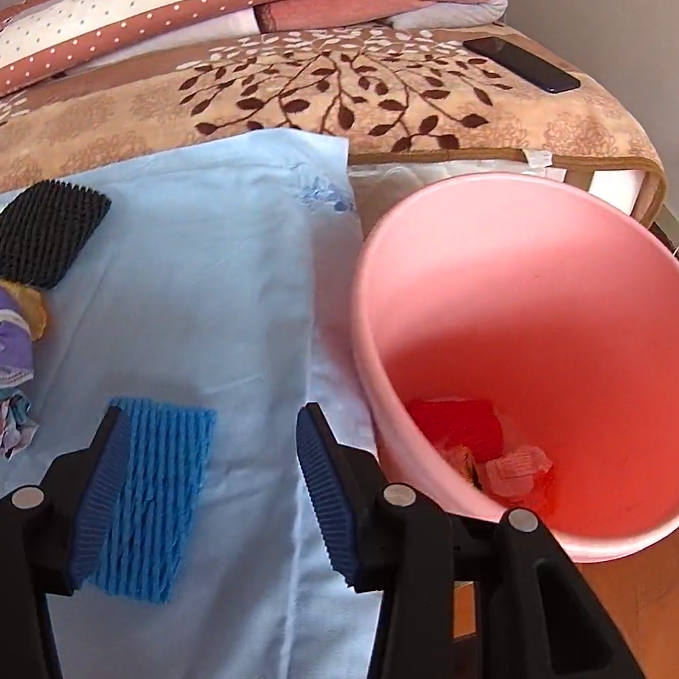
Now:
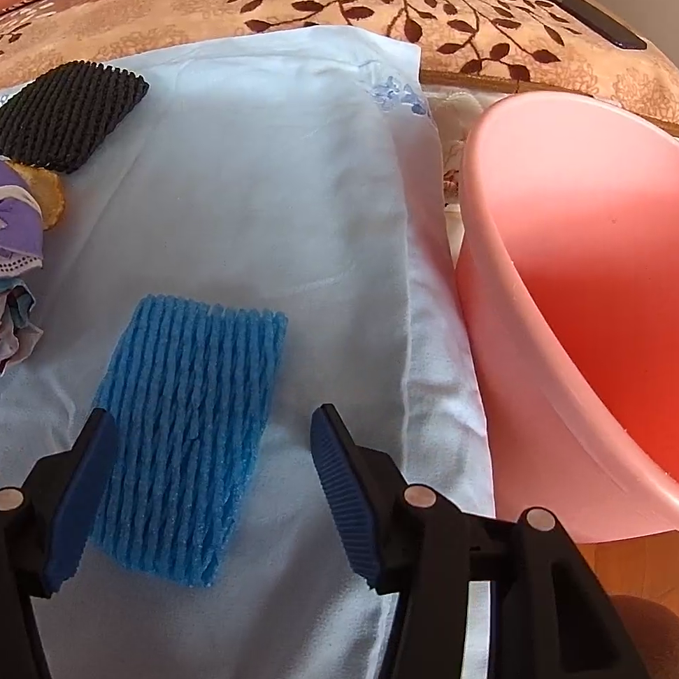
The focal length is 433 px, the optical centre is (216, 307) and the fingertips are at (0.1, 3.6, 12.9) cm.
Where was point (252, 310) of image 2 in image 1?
[190, 406]
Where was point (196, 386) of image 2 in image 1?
[150, 462]
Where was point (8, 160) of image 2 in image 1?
out of view
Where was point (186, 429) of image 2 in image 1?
[144, 493]
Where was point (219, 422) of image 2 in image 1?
[168, 488]
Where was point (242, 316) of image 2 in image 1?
[183, 411]
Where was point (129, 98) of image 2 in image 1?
[95, 216]
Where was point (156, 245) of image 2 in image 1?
[121, 353]
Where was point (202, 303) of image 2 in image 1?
[154, 401]
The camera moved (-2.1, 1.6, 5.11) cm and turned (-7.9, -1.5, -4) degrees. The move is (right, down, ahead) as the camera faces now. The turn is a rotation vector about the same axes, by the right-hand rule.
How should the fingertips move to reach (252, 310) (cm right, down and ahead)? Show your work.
Match in image 1: (190, 406)
Lens distortion: small
With the camera's turn undone = (190, 406) rotated by (7.9, 1.5, 4) degrees = (197, 343)
Shift in x = 197 - 252 = -55 px
Pixels from centre = 197 - 216 = -19 px
Depth = (focal length × move right - pixels from centre × move ahead) / shift = (433 × (-2.1) - (-19) × 5.11) / (-55) = (-909.3 - (-97.09)) / (-55) = -812.21 / (-55) = 14.8 cm
Right of the camera = (x - centre x) × depth / focal length = (252 - 216) × 14.8 / 433 = 1.2 cm
Down from the camera = (y - centre y) × depth / focal length = (310 - 307) × 14.8 / 433 = 0.1 cm
Offset = (right, down, depth) - fingertips = (1.2, 0.1, 14.8) - (0.1, 3.6, 12.9) = (1.1, -3.5, 1.9) cm
Between the fingers? no
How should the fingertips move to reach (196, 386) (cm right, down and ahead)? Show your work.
Match in image 1: (150, 462)
Lens distortion: too large to triangulate
Estimated depth ≈ 13.0 cm
Right of the camera = (x - centre x) × depth / focal length = (196 - 216) × 13.0 / 433 = -0.6 cm
Down from the camera = (y - centre y) × depth / focal length = (386 - 307) × 13.0 / 433 = 2.4 cm
Offset = (right, down, depth) - fingertips = (-0.6, 2.4, 13.0) - (0.1, 3.6, 12.9) = (-0.7, -1.2, 0.1) cm
Between the fingers? maybe
